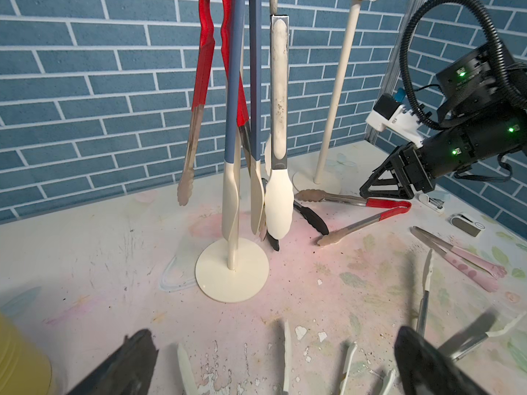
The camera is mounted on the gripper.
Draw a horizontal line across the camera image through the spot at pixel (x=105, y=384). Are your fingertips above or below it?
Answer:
In the camera image, the fingertips are above the spot at pixel (x=105, y=384).
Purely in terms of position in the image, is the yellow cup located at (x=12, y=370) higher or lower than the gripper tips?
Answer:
In the image, the yellow cup located at (x=12, y=370) appears lower than the gripper tips.
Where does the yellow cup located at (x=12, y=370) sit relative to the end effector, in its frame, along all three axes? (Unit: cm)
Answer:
25.6 centimetres to the left, 16.4 centimetres down and 7.7 centimetres forward in the gripper frame.
